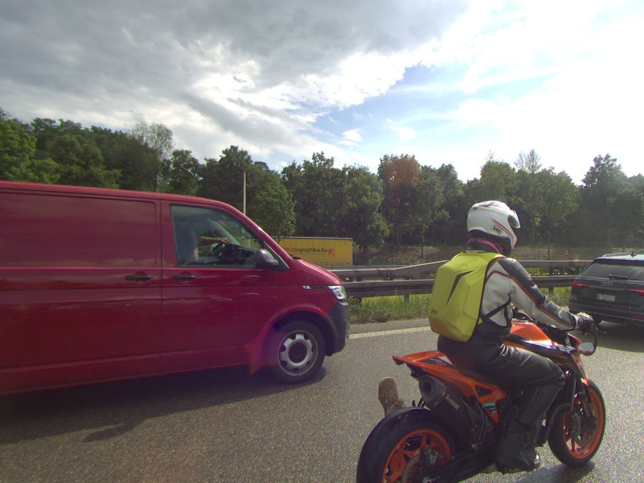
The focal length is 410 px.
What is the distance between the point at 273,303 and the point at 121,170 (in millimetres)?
65477

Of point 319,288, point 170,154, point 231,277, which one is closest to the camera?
point 231,277

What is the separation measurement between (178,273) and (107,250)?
1.95 ft

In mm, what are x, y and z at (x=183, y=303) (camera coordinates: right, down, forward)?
(-1273, 548, 3933)

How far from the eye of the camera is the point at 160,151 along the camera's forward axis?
2215 inches

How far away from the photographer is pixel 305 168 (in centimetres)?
6452

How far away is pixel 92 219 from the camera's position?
3703mm

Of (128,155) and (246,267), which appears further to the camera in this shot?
(128,155)

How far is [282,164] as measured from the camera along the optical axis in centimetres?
6622

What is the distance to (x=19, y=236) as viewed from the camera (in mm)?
3465

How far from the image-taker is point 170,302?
12.8ft

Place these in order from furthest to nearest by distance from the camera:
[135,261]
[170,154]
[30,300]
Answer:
1. [170,154]
2. [135,261]
3. [30,300]

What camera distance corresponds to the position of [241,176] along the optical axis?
60212 millimetres

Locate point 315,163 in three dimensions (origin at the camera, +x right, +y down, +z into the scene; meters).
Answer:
(-0.88, -11.70, 65.30)

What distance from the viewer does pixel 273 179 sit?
191 feet

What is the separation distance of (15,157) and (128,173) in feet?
112

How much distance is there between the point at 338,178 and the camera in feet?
214

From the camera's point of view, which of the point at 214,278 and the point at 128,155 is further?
the point at 128,155

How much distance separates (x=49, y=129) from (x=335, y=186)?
39163 mm

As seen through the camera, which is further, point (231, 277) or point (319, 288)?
point (319, 288)

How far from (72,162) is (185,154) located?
15.6 metres

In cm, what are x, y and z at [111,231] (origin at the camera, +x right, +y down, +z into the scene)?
(-182, -8, 376)

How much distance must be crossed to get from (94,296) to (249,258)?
1.35m
